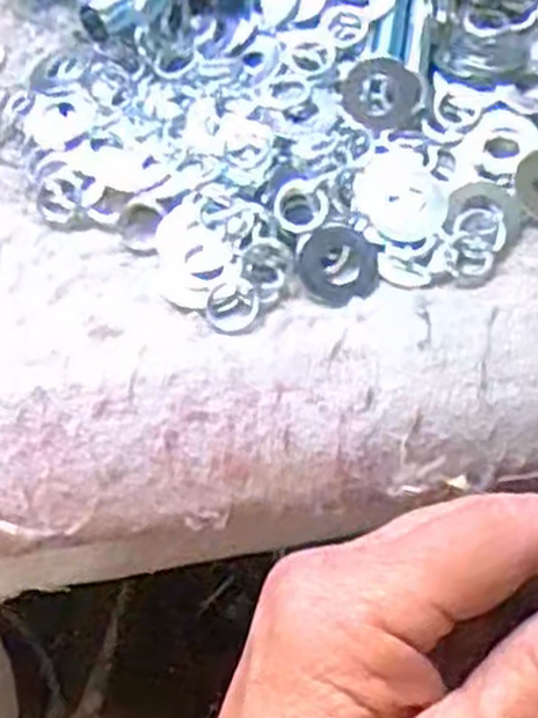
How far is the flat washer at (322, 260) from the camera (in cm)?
24.2
